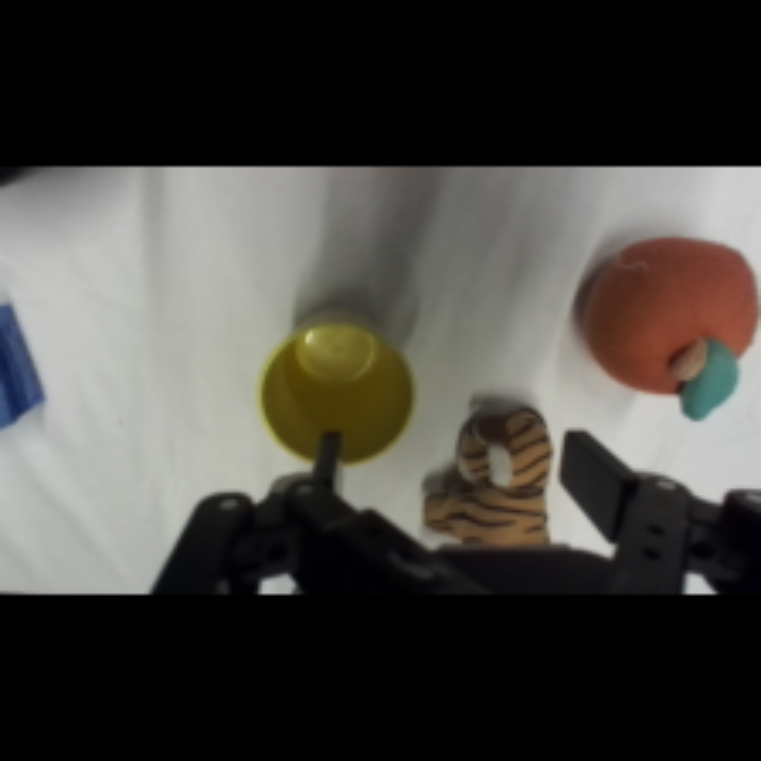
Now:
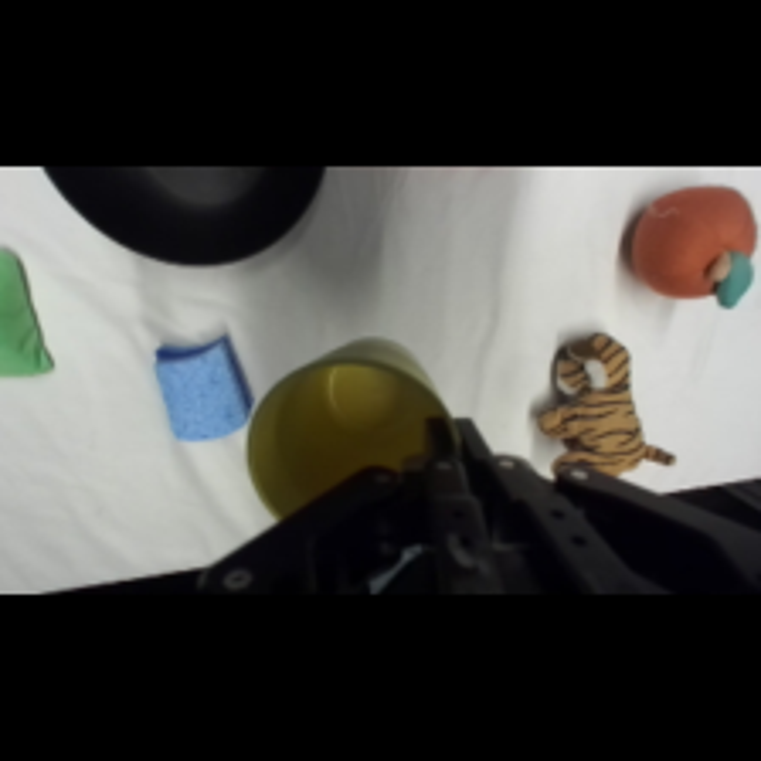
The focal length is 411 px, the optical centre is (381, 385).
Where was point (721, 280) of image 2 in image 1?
[689, 379]
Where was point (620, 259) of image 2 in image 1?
[572, 319]
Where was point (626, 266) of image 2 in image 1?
[579, 331]
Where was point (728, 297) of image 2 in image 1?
[696, 405]
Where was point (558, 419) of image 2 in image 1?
[444, 512]
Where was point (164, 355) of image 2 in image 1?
out of view
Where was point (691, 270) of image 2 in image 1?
[651, 354]
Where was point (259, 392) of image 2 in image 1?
[50, 389]
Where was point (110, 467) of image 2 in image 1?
out of view
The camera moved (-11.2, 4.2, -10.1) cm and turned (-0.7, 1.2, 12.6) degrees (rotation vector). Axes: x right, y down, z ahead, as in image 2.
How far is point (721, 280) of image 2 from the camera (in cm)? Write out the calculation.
Same point in image 1: (689, 379)
Lens distortion: small
Corrected for the turn = (689, 379) rotated by (0.7, -1.2, -12.6) degrees = (667, 309)
Parallax in x = 667 - 721 = -54 px
Pixels from centre = 667 - 381 = 286 px
Depth = (focal length * move right - pixels from centre * move ahead) / parallax = (411 * (-11.2) - 286 * (-10.1)) / (-54) = (-4603.2 - (-2888.6)) / (-54) = -1714.6 / (-54) = 31.8 cm
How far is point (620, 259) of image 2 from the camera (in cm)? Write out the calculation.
Same point in image 1: (572, 319)
Lens distortion: small
Corrected for the turn = (572, 319) rotated by (0.7, -1.2, -12.6) degrees = (543, 276)
Parallax in x = 543 - 620 = -77 px
Pixels from centre = 543 - 381 = 162 px
Depth = (focal length * move right - pixels from centre * move ahead) / parallax = (411 * (-11.2) - 162 * (-10.1)) / (-77) = (-4603.2 - (-1636.2)) / (-77) = -2967 / (-77) = 38.5 cm
